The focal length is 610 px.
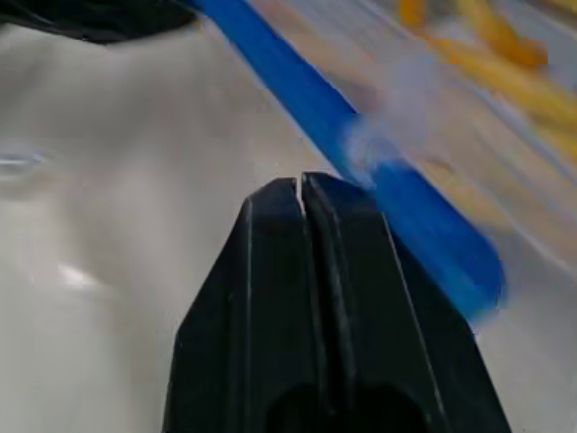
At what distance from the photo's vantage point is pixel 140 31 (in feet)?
0.538

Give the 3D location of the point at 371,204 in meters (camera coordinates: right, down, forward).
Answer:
(0.011, -0.002, 0.078)

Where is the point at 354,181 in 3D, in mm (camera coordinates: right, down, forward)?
(11, -6, 102)

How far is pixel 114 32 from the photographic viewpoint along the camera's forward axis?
0.164 meters

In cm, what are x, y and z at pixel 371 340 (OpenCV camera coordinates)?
(0.8, 1.2, 6.1)

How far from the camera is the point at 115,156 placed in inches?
8.99

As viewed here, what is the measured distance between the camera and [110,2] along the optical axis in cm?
15.7

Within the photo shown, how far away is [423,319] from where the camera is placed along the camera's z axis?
0.212ft

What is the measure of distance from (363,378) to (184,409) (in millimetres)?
17

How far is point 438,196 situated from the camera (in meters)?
0.097

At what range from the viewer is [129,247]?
0.645 ft

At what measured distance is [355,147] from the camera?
0.344ft

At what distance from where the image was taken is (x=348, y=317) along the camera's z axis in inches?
2.47
